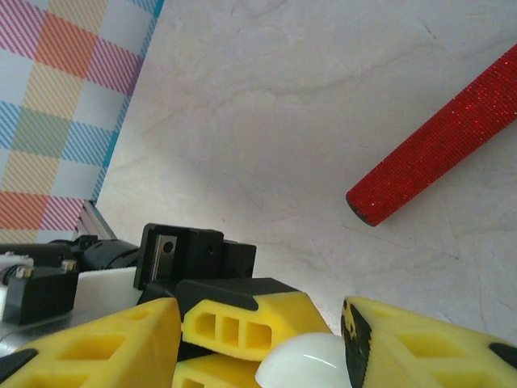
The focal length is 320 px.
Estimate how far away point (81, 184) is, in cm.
71.6
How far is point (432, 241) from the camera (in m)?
0.260
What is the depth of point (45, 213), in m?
0.691
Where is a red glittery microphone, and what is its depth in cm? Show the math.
Position in the image: (483, 109)
Endpoints: (428, 120), (461, 159)
Span in pixels = sqrt((461 - 428)^2 + (159 - 120)^2) = 51 px
True span: about 3.7 cm
Distance from the camera = focal length * true span / span in pixels = 320 * 3.7 / 51 = 23.2 cm
